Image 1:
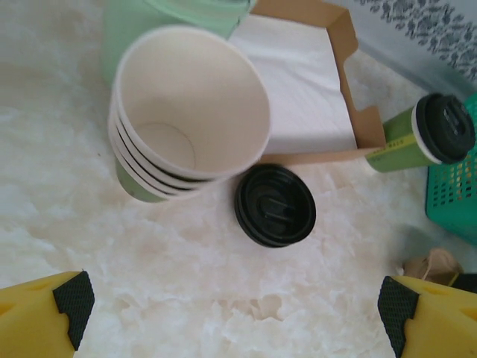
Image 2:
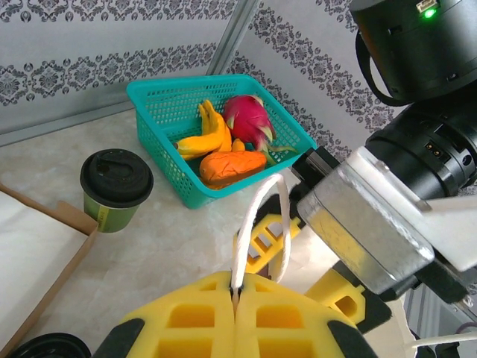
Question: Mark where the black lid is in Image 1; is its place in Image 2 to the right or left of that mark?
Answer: left

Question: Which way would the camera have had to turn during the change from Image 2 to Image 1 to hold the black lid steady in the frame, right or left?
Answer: right

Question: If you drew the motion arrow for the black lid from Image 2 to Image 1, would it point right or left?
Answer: right

